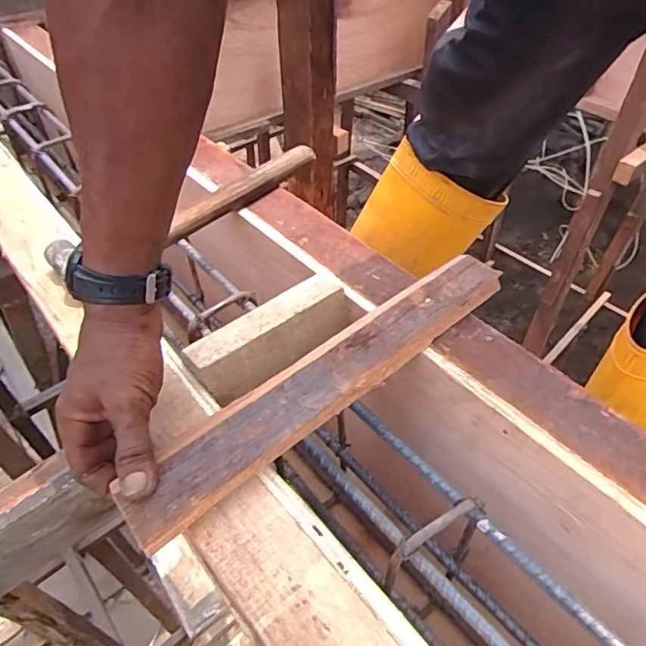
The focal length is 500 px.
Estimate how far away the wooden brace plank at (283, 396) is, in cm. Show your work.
Endpoints: (127, 522), (498, 272)
Real size ≈ 34.7 cm
Size in the image = √((498 − 127)² + (522 − 272)²) = 447 px
Distance = focal length × real size / size in the image = 500 × 34.7 / 447 = 38.8 cm
